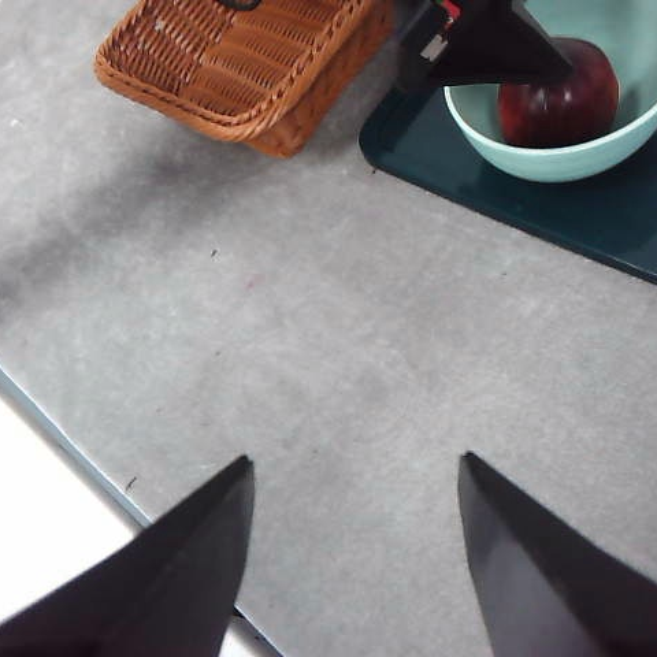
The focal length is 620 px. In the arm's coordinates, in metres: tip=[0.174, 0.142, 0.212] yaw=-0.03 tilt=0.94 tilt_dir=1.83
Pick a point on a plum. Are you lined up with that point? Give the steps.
Plum: pixel (561, 100)
Where the gripper would land if lowered straight down: (507, 590)
Error right in the image: about 0.062 m
Error up in the image: about 0.218 m
Image right, in the arm's axes = (cos(yaw), sin(yaw)) = (cos(-0.03), sin(-0.03)) = (1.000, -0.030)
Image up, in the arm's axes = (-sin(yaw), cos(yaw)) = (0.030, 1.000)
Move = error right * image right + error up * image up = 0.062 * (1.000, -0.030) + 0.218 * (0.030, 1.000) = (0.069, 0.216) m
Goal = tip + move = (0.174, 0.142) + (0.069, 0.216) = (0.243, 0.358) m
Distance to move = sqrt(0.069^2 + 0.216^2) = 0.227 m
Lined up (within 0.02 m)? 0.227 >= 0.02, so no
